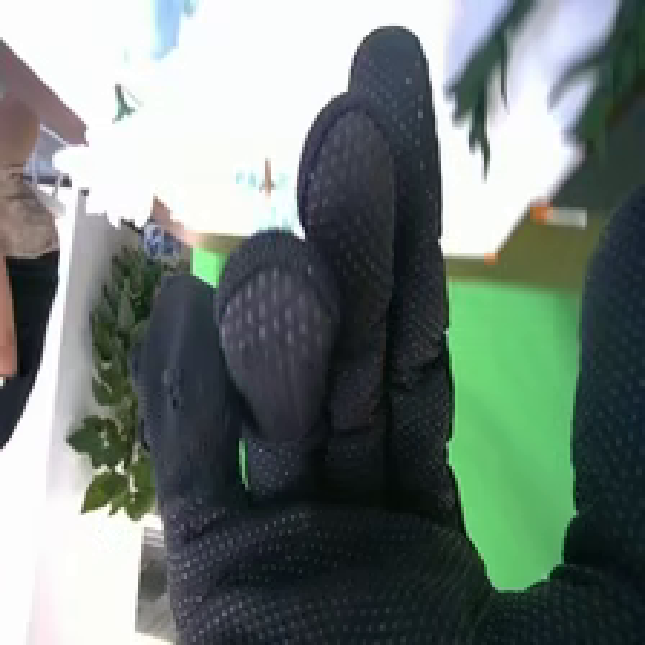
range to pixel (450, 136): 0.6 feet
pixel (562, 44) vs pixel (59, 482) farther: Pixel (59, 482)
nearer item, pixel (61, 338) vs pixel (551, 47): Pixel (551, 47)
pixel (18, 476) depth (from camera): 7.6 feet
